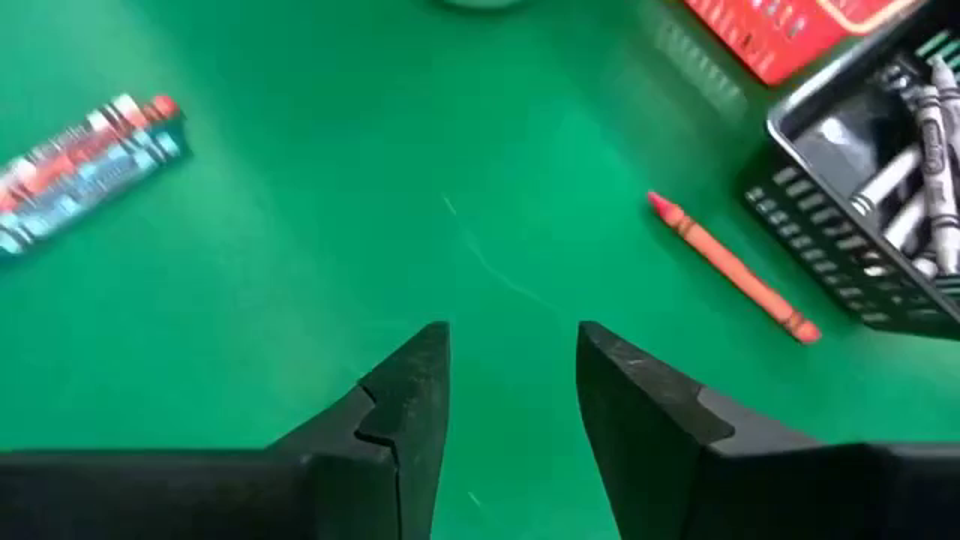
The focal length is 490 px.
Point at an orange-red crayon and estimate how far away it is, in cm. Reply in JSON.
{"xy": [725, 261], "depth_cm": 21.0}
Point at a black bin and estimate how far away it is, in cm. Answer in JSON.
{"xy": [798, 192], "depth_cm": 18.6}
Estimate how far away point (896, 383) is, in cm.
20.6
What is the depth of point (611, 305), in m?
0.209
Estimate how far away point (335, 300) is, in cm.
20.3
